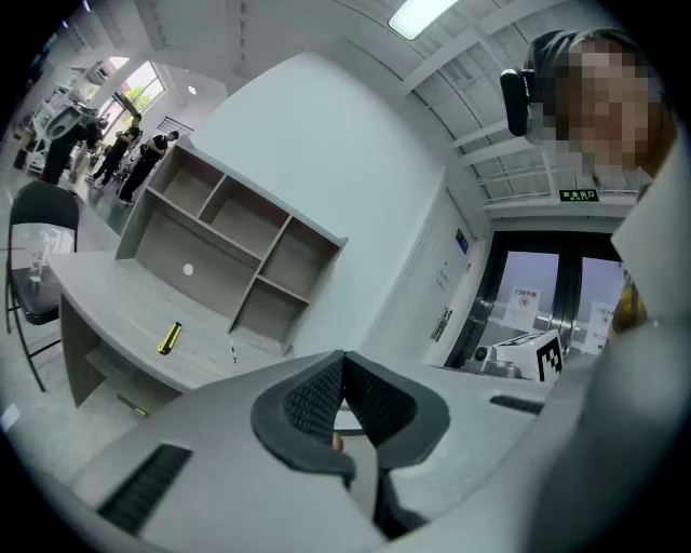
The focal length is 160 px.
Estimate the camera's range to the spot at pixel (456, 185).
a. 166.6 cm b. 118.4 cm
b
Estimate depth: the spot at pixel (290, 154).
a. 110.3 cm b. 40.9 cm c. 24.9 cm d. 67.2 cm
d
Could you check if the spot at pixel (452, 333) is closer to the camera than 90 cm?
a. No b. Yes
a
